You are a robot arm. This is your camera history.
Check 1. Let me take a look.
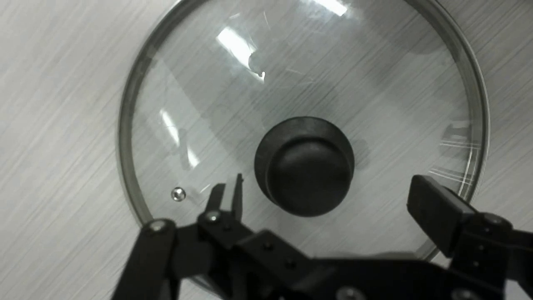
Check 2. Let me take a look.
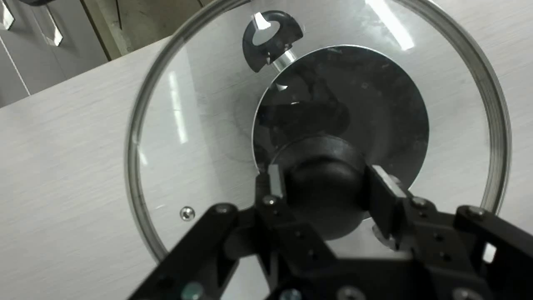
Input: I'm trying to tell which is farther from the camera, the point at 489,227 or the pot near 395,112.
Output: pot near 395,112
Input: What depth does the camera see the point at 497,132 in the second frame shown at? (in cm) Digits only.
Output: 19.0
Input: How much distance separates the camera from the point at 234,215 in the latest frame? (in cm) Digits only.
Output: 11.5
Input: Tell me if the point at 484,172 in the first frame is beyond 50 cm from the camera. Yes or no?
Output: No
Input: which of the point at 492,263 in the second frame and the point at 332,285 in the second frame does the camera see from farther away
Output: point at 492,263 in the second frame
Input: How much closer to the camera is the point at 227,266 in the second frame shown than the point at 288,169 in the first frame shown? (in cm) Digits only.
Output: 4.1
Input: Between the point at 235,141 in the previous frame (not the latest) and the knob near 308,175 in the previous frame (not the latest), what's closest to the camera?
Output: knob near 308,175 in the previous frame (not the latest)
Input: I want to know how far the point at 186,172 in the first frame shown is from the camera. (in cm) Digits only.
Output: 22.7
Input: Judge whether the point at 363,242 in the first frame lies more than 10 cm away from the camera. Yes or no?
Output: Yes
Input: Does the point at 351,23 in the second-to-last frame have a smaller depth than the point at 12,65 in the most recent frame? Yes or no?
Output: Yes
